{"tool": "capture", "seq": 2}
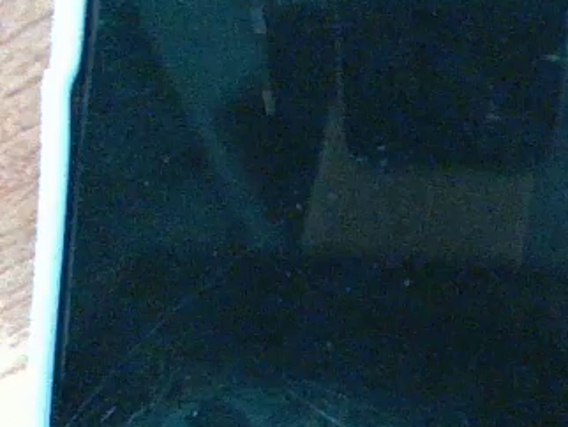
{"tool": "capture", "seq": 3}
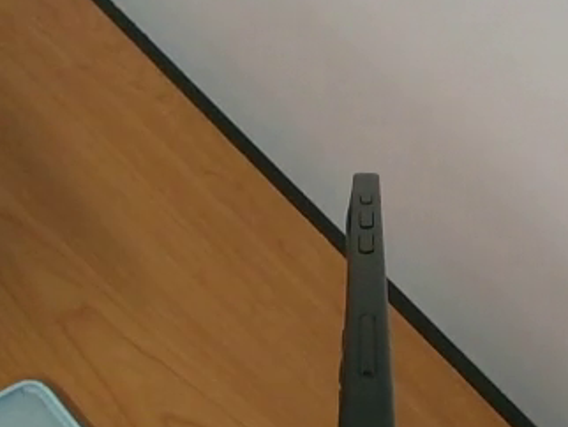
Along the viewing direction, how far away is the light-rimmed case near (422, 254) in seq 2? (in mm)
Looks like 76mm.

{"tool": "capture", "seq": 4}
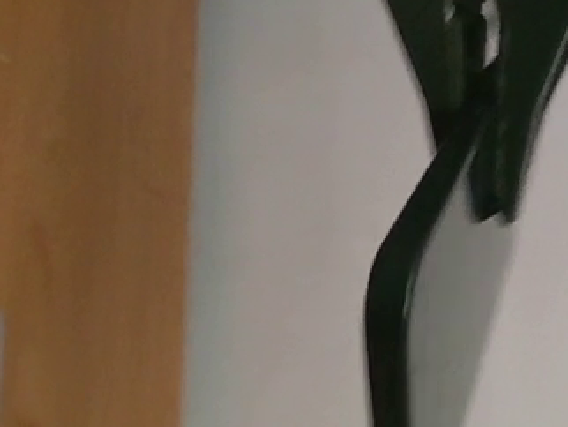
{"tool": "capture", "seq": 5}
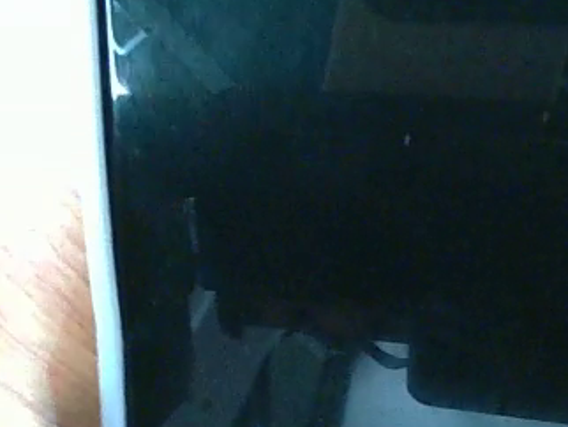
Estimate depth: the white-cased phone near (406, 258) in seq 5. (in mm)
Its depth is about 76mm.

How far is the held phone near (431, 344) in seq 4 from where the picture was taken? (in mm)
Estimated at 124mm.

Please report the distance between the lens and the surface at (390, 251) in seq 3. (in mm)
Roughly 563mm.

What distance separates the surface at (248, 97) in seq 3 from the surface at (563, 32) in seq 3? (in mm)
I'd say 281mm.

